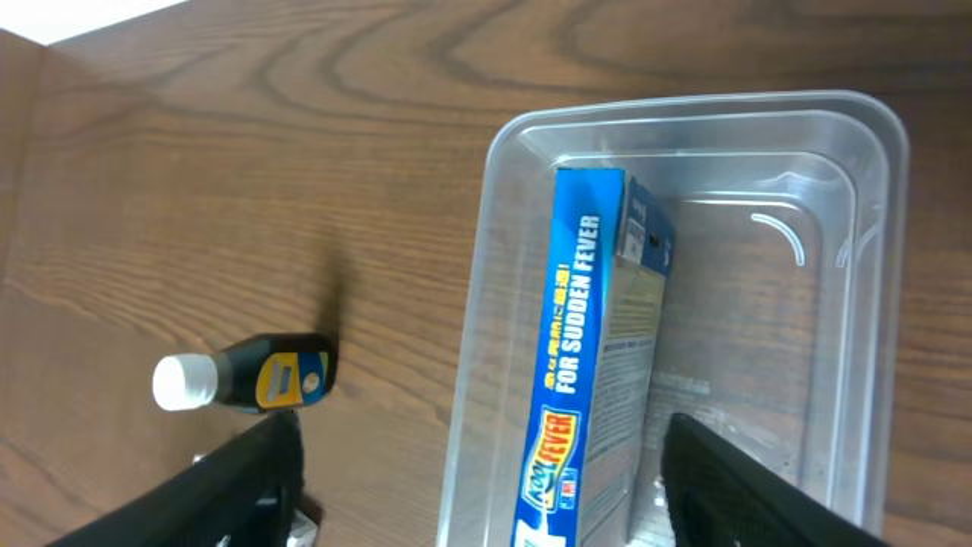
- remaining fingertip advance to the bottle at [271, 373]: 7.1in.
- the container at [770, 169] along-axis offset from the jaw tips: 4.7in.
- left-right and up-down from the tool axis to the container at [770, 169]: 4.4in right, then 1.1in up.
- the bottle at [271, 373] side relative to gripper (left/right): Left.
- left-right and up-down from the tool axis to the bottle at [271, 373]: 5.2in left, then 4.5in down.
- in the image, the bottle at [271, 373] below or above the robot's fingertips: Above.
